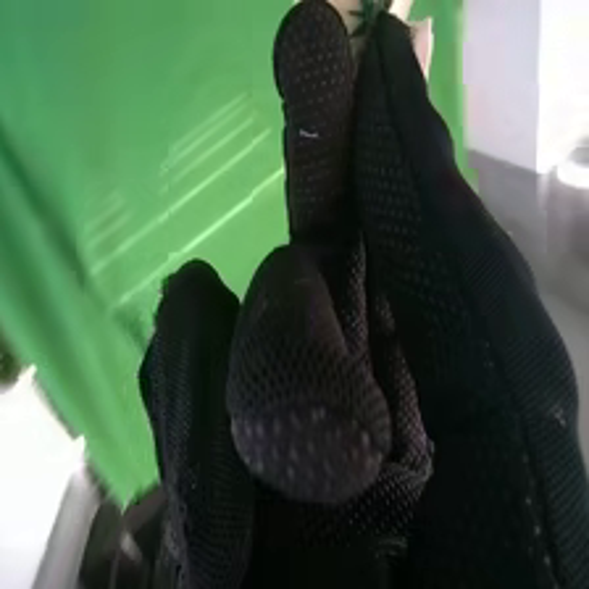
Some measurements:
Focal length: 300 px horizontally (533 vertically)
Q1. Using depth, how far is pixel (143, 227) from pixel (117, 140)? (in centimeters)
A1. About 19.0 cm

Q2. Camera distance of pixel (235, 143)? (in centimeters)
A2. About 111.3 cm

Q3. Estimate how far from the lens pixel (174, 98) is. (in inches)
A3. About 41.0 in

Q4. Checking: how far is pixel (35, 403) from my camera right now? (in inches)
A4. About 109.2 in

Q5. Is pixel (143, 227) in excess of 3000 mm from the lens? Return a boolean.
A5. False

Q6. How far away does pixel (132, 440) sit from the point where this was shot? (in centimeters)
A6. About 131.0 cm

